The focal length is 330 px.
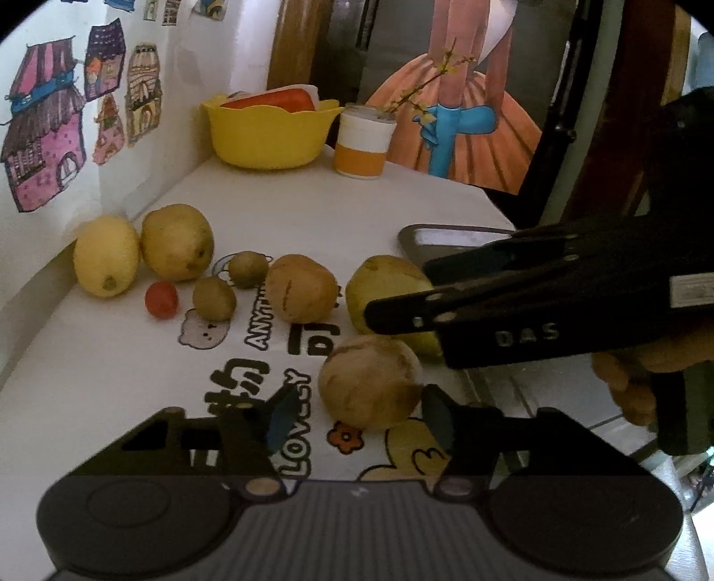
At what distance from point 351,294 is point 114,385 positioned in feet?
0.500

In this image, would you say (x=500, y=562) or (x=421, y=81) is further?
(x=421, y=81)

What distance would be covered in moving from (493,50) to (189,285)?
946mm

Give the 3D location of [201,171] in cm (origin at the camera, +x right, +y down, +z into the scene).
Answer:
(-22.8, -19.9, 40.6)

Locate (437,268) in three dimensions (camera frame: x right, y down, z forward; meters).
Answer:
(0.048, -0.026, 0.202)

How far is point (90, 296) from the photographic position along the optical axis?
0.186 m

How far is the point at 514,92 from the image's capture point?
2.412ft

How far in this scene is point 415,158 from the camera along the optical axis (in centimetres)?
84.4

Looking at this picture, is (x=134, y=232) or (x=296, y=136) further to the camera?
(x=296, y=136)

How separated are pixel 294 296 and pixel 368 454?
3.85 inches

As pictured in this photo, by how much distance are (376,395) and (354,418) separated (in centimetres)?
1.7

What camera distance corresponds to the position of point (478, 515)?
1.92 inches

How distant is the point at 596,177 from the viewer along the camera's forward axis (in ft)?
2.494

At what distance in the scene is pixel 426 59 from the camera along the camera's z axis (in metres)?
0.651

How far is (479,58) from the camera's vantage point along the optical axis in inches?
25.88

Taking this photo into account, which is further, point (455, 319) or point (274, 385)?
point (274, 385)

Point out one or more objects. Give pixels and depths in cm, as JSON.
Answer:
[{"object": "orange-brown fruit", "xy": [304, 288], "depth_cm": 19.2}, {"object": "white-and-orange cup", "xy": [365, 143], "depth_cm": 43.2}, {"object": "pale round fruit", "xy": [371, 387], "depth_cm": 14.5}, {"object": "lemon", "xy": [106, 255], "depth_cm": 16.9}, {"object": "cherry tomato", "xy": [162, 300], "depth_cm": 18.4}, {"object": "yellow apple", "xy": [177, 242], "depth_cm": 19.4}]

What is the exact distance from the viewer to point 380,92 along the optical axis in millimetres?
699
